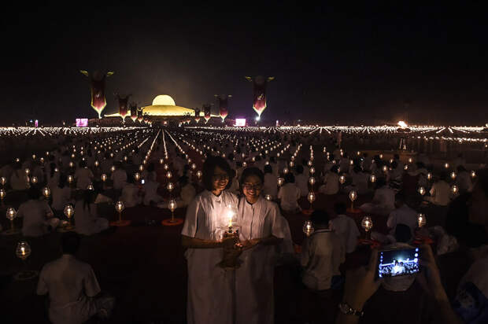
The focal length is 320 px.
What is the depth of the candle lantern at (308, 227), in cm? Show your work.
Opposite edges: (307, 220), (307, 236)
True size ~ 26.3 cm
Size in pixels = 236 - 220 = 16 px
Depth = focal length * true size / size in pixels = 320 * 26.3 / 16 = 526.0 cm
